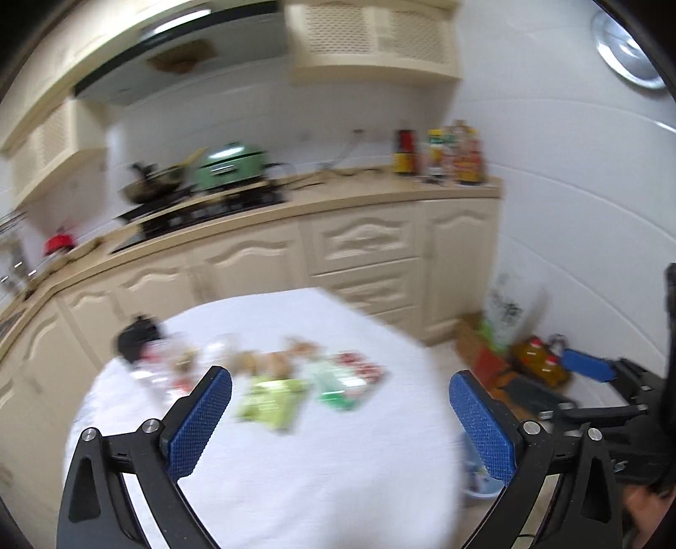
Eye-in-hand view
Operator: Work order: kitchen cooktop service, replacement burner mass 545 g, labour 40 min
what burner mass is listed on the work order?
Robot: 545 g
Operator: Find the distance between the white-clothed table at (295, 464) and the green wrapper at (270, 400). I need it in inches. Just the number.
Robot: 3.5
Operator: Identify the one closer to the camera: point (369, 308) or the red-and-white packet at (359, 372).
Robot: red-and-white packet at (359, 372)
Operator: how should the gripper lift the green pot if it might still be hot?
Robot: slowly, level, by its side handles
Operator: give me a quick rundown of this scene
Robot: It's a kitchen with cream cabinets along a curved-looking counter and a range hood above the cooktop. A table with a white cover stands in the middle with a cluster of packaged items on it. Two gripper jaws with blue pads are in the foreground.
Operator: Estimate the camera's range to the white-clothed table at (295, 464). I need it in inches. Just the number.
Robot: 8.8
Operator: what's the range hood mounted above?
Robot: the stove
